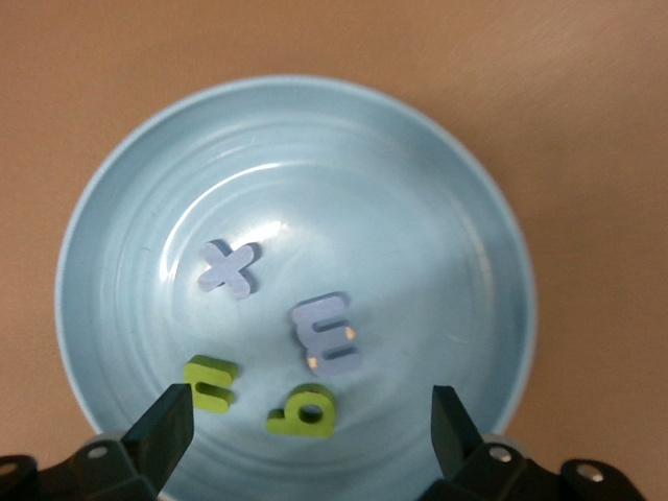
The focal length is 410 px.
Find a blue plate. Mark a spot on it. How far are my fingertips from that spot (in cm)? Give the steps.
Where the fingertips would meet: at (311, 407), depth ≈ 16.4 cm
Blue plate: at (360, 200), depth ≈ 18.0 cm
Ahead = object depth - fingertip depth = 18.0 - 16.4 = 1.6 cm
Right of the fingertips ≈ 2.1 cm
Down from the fingertips ≈ -8.6 cm
Distance = sqrt(ahead^2 + right^2 + down^2) = sqrt(1.6^2 + 2.1^2 + (-8.6)^2) = 9.0 cm
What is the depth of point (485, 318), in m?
0.18
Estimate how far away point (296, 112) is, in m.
0.17
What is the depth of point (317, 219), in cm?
18.3
